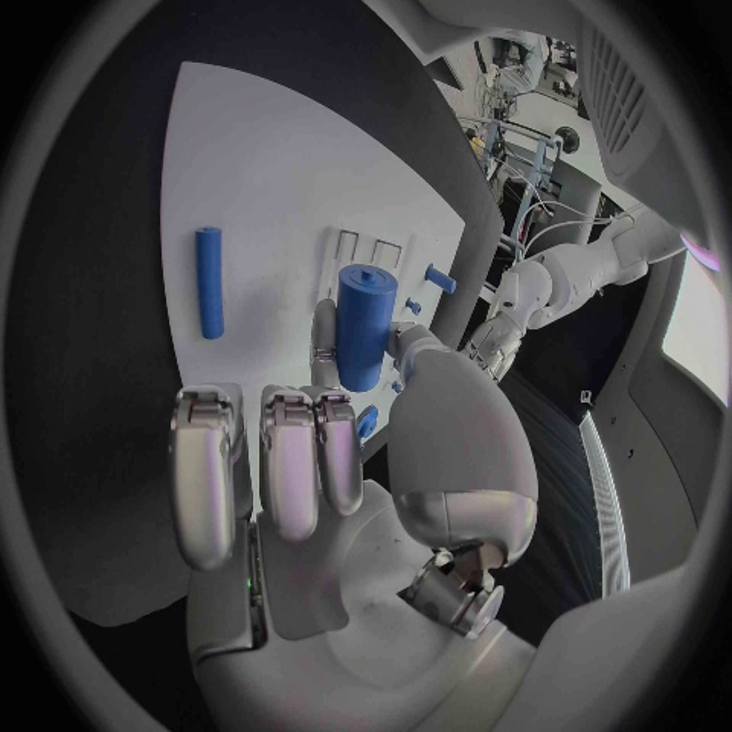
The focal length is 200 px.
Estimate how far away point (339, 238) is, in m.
0.138
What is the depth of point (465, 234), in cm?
32.7
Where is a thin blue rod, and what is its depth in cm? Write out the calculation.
Position in the image: (209, 282)
Endpoints: (208, 227), (210, 339)
Apparent size = sqrt((210 - 208)^2 + (339 - 227)^2) = 112 px
Real size ≈ 5.0 cm
Depth = focal length * real size / apparent size = 200 * 5.0 / 112 = 8.9 cm
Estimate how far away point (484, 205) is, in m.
0.333
